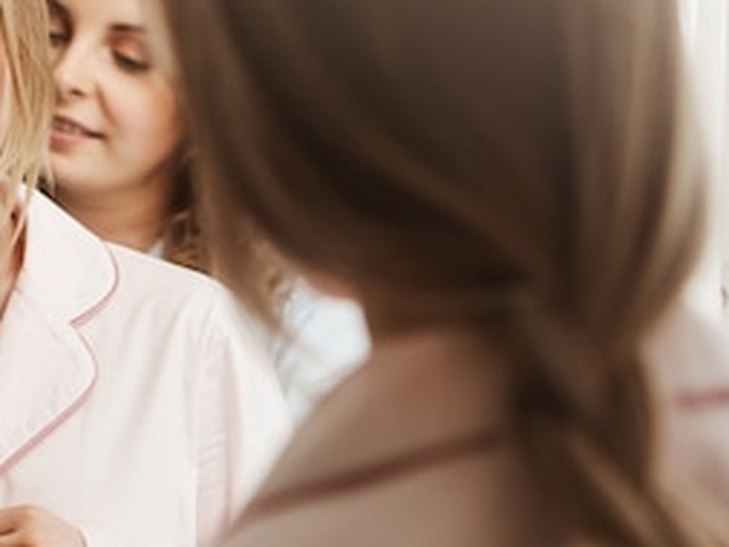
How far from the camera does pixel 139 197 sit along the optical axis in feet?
3.83

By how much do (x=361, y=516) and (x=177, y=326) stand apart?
561 mm

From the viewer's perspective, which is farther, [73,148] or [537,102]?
[73,148]

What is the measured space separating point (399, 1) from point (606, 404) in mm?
166

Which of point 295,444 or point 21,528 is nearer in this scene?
point 295,444

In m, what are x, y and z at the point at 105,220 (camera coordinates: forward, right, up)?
(1.17, -0.18, 0.04)

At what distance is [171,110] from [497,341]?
0.57 metres

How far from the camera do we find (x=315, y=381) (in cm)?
115

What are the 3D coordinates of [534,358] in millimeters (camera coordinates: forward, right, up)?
(601, 58, -29)

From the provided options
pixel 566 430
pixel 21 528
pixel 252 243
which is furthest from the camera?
pixel 21 528

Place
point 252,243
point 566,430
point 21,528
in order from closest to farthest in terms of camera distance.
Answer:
1. point 566,430
2. point 252,243
3. point 21,528

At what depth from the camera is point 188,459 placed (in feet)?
3.80

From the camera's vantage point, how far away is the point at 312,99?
64 cm

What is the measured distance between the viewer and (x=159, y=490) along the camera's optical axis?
3.79ft

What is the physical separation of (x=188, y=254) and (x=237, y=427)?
12cm

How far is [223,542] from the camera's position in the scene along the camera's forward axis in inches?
25.8

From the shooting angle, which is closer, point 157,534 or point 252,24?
point 252,24

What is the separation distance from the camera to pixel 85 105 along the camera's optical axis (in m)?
1.16

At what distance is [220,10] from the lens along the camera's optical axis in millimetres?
659

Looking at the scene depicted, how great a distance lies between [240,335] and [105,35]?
0.22 metres

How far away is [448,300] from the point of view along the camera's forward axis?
0.64 metres

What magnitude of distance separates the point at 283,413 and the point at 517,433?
56 cm

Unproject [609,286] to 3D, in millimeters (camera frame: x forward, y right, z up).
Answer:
(632, 88, -5)
